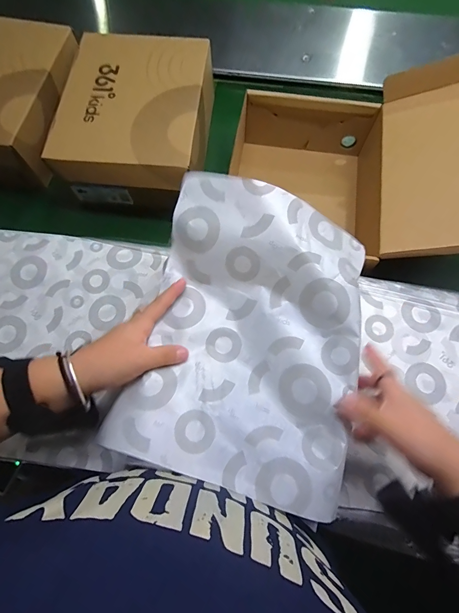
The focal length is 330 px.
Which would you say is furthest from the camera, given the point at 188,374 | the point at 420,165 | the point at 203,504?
the point at 420,165

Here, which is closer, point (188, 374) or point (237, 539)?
point (237, 539)

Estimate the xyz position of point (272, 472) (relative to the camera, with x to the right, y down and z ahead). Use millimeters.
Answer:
(37, 143, 285)

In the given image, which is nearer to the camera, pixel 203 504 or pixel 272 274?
pixel 203 504

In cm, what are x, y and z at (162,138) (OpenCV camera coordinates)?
(-10.6, -26.7, 52.7)

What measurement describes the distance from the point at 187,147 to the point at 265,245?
0.29 metres

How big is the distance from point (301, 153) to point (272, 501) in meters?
0.60

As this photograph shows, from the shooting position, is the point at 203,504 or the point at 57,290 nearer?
the point at 203,504

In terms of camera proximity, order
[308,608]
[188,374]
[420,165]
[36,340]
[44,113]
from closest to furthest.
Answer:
1. [308,608]
2. [188,374]
3. [36,340]
4. [420,165]
5. [44,113]

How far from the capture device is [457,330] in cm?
41.5

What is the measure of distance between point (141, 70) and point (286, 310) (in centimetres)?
50.4

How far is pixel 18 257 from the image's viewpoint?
0.45 m

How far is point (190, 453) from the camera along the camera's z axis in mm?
280

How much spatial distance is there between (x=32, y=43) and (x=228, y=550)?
79.4 cm

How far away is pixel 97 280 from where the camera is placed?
0.44 metres

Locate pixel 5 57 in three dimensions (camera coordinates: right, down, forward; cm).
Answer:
(-38.9, -43.2, 57.6)

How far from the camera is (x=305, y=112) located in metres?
0.58

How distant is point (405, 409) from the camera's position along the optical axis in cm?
29.9

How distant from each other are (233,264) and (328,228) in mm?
109

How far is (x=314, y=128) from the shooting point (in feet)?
1.99

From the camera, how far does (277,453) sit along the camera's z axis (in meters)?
0.29

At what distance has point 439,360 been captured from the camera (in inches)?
15.91

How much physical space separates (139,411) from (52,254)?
28.3 cm
